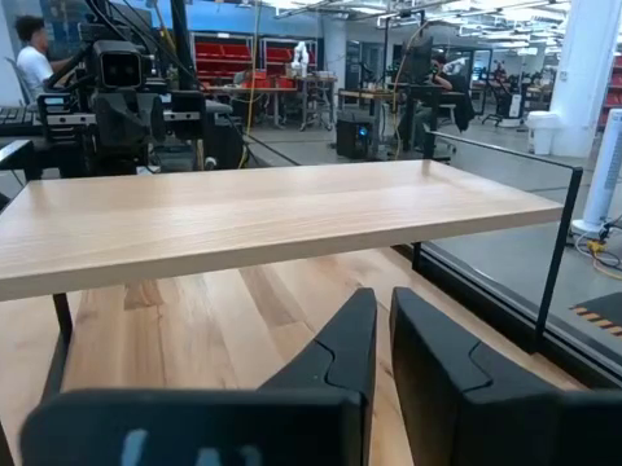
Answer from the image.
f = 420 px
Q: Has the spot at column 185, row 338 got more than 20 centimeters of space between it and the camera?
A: yes
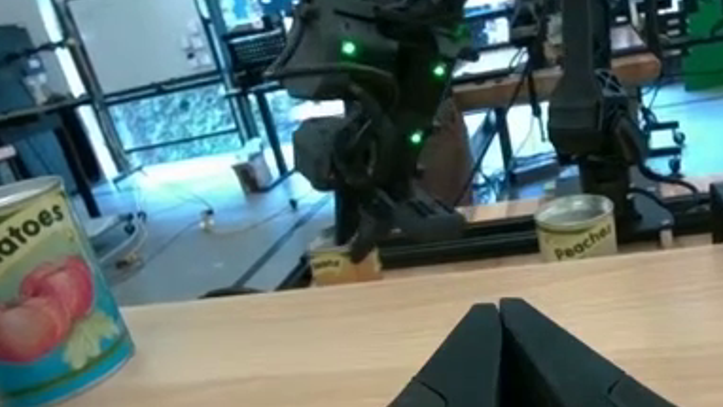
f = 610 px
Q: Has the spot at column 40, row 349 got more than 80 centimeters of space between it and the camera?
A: no
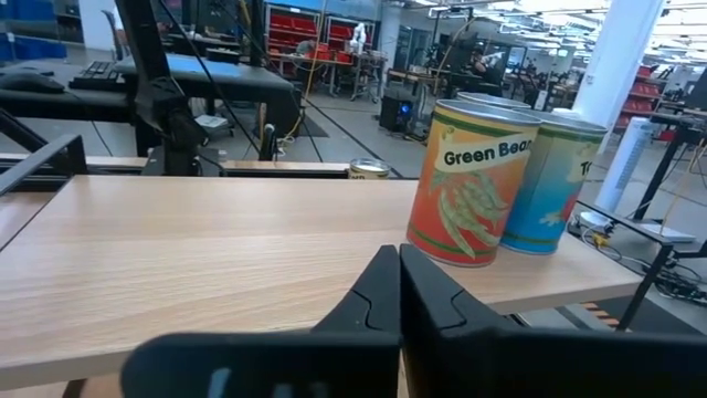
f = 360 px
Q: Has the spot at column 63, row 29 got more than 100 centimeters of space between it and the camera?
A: yes
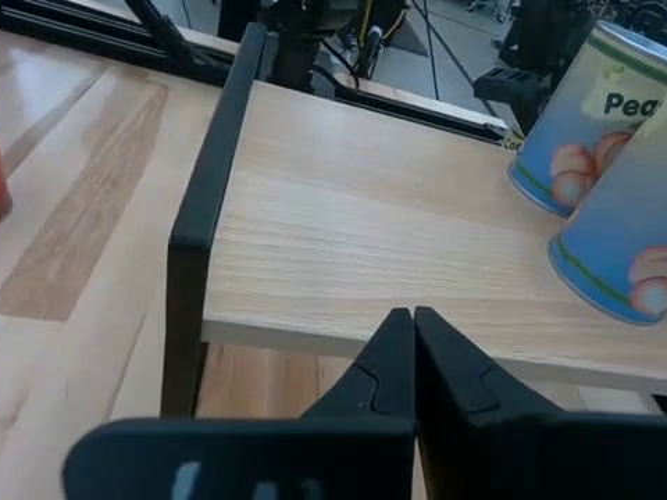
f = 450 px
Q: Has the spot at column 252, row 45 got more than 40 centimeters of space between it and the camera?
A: no
